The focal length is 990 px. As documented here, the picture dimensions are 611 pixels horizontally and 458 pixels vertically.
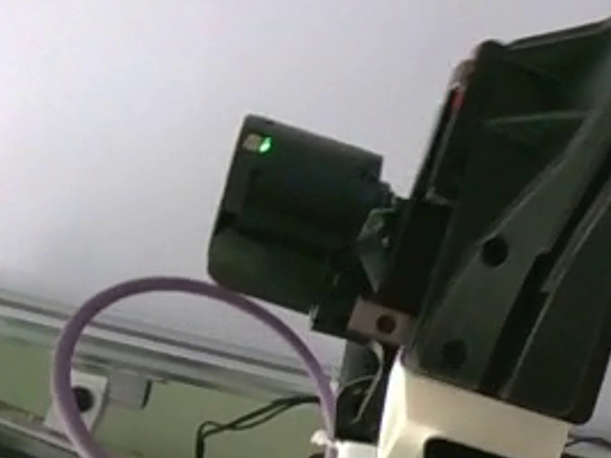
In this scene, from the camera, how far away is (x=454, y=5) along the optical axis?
0.70m

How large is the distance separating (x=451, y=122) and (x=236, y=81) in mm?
475

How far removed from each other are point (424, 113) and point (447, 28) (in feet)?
0.22

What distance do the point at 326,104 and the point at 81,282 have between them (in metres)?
0.26

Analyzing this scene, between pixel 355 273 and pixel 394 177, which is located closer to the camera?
pixel 355 273

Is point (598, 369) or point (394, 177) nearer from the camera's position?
point (598, 369)

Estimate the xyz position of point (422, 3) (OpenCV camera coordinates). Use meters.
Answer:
(0.082, -0.154, 0.706)

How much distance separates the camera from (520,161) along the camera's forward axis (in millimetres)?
286

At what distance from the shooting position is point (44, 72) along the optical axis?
77.9cm

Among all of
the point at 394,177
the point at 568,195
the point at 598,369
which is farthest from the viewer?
the point at 394,177

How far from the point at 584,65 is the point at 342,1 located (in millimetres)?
464

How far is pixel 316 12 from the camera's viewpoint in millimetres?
722

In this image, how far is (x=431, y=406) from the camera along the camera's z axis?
29.9cm

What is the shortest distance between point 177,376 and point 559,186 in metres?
0.67

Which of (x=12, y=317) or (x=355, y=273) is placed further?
(x=12, y=317)

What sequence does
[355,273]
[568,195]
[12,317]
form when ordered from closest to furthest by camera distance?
1. [568,195]
2. [355,273]
3. [12,317]

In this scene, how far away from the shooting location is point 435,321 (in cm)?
27.6

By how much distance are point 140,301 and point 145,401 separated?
10.1 cm

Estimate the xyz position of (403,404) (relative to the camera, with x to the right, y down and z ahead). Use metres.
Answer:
(0.030, 0.053, 0.300)

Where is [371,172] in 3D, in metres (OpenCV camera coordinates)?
(0.026, -0.021, 0.382)

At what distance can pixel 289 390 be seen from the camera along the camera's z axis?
0.86 metres

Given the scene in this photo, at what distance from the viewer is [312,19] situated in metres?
0.72

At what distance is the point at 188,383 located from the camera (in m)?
0.89
